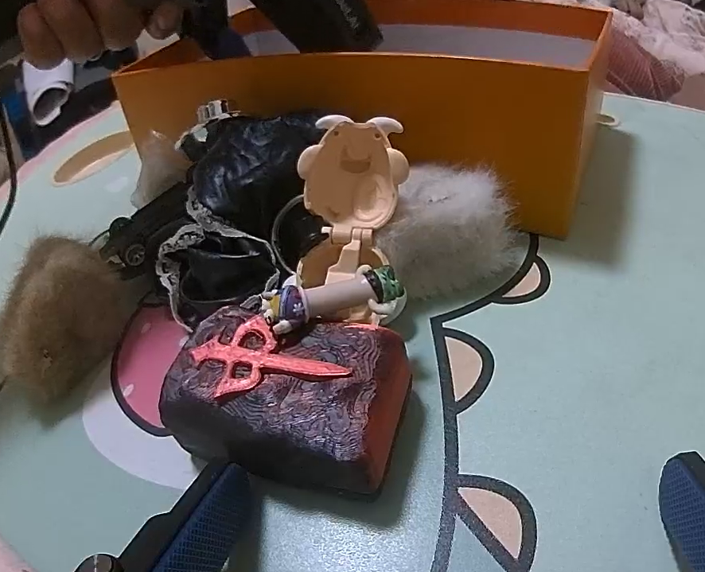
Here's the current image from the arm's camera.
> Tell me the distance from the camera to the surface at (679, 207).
0.17 metres
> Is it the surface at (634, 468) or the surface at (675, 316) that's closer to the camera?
the surface at (634, 468)
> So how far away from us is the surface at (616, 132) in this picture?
0.23 metres
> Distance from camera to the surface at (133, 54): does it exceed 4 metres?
nope
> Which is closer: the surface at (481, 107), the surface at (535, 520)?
the surface at (535, 520)
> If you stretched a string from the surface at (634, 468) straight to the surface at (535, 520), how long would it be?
0.03 metres
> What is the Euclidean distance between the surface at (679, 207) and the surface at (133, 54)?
1.75 metres
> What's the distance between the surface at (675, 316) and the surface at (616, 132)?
0.14 metres
